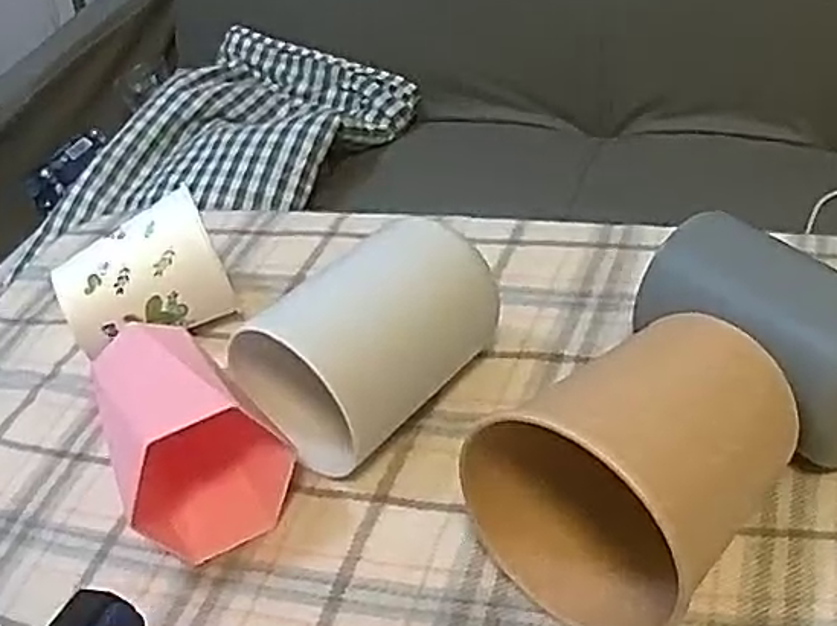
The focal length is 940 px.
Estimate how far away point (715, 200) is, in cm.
91.4
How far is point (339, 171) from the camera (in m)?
1.006
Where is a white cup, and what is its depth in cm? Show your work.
Position in the image: (354, 349)
Edge pixels: (315, 274), (429, 399)
Apparent size = √((429 - 315)² + (399 - 274)²) = 169 px
Actual size ≈ 6.7 cm
Depth = focal length · actual size / apparent size = 940 · 6.7 / 169 = 37.3 cm
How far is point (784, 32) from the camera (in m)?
0.946
